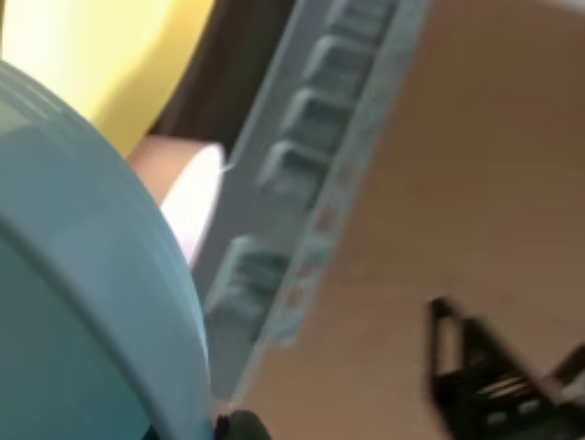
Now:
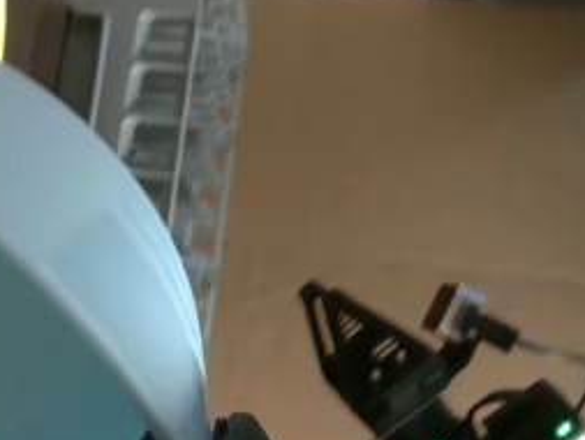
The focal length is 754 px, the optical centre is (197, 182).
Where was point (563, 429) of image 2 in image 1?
out of view
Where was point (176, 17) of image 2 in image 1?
out of view
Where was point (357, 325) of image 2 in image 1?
[481, 356]
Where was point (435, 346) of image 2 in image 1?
[556, 401]
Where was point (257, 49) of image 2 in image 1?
[428, 38]
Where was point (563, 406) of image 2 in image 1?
out of view
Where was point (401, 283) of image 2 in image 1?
[512, 314]
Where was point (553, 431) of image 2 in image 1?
out of view
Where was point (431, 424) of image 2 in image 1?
out of view
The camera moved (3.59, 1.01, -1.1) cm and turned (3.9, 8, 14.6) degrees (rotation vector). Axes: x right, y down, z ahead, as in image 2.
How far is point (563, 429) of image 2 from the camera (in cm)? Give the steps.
Same point in image 1: out of view, so can't triangulate
Depth by eye ≈ 53.4 cm
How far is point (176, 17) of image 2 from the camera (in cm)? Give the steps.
Same point in image 1: out of view, so can't triangulate
Depth by eye ≈ 54.1 cm
